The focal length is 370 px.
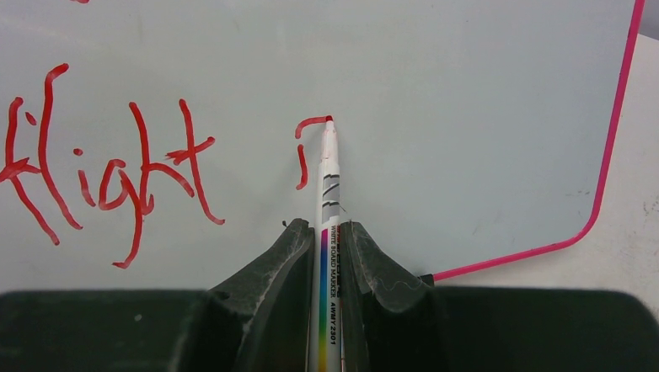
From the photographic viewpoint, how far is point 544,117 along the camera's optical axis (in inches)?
8.40

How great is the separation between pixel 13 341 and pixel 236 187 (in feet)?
0.53

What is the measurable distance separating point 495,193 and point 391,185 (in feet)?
0.23

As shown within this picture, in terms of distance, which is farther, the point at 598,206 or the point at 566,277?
the point at 566,277

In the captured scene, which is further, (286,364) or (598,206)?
(598,206)

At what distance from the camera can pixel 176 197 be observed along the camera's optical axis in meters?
0.19

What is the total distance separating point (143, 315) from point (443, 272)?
0.24 m

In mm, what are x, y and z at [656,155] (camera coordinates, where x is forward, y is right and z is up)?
(332, 303, 29)

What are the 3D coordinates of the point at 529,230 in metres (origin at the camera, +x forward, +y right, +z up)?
(0.246, 0.136, -0.030)

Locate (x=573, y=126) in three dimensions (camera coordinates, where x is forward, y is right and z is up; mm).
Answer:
(220, 150, 36)

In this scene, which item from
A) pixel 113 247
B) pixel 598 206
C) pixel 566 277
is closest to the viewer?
pixel 113 247

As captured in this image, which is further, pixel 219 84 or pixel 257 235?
pixel 257 235

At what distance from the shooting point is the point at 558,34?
19.4cm

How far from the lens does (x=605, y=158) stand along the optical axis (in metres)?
0.24

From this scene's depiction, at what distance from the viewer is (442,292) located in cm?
3.3

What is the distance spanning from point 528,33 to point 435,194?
10.0cm

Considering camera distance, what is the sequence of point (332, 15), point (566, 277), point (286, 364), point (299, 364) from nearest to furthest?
point (286, 364), point (299, 364), point (332, 15), point (566, 277)

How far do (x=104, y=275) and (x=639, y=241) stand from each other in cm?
38.3

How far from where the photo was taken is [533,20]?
0.616 feet

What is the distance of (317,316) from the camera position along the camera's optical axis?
118 mm

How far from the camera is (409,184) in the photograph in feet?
0.69

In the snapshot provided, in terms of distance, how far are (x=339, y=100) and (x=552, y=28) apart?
122 mm

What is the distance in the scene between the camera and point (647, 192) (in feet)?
1.02
